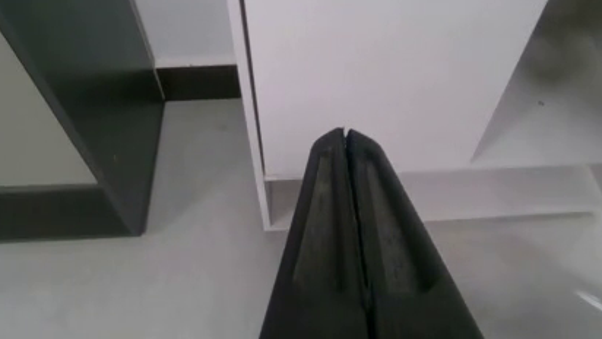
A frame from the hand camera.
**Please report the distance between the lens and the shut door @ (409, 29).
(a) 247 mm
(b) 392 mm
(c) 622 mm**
b

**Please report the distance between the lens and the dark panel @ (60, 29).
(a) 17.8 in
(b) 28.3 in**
a

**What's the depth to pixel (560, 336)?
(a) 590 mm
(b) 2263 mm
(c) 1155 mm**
a

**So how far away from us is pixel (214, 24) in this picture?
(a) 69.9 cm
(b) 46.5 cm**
a

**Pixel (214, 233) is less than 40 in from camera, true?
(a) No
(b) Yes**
b

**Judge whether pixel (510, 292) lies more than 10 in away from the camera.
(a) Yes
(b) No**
a

